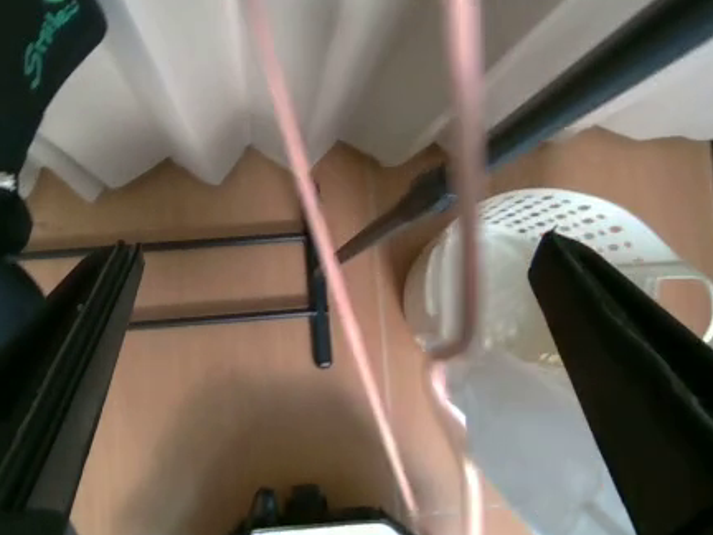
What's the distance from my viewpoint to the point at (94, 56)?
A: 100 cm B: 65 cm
B
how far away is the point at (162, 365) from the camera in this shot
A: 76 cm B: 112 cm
B
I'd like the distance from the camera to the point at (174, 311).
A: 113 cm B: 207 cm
A
